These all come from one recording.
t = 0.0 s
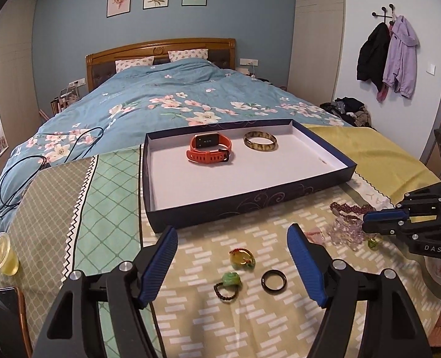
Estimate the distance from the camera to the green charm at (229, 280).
138 millimeters
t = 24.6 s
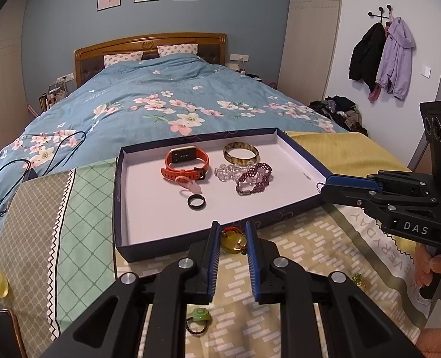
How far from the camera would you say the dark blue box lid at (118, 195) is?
207 millimeters
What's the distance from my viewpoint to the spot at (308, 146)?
377 millimeters
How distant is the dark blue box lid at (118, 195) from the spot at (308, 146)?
367 millimeters
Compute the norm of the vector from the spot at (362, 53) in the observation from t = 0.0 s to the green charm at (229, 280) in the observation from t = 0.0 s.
1965 millimeters
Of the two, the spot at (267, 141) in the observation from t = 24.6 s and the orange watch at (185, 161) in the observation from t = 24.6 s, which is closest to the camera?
the orange watch at (185, 161) in the observation from t = 24.6 s
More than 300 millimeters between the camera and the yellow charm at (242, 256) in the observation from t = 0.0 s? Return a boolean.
false
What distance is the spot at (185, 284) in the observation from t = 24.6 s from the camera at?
70 millimeters
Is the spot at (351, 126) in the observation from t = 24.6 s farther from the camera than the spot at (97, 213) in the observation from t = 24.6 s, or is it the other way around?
the spot at (351, 126) in the observation from t = 24.6 s
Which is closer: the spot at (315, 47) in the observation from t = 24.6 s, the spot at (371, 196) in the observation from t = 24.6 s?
the spot at (371, 196) in the observation from t = 24.6 s
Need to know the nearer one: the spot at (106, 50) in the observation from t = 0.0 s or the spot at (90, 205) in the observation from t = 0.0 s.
the spot at (90, 205) in the observation from t = 0.0 s
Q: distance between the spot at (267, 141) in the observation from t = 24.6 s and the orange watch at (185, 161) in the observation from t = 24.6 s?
172 millimeters
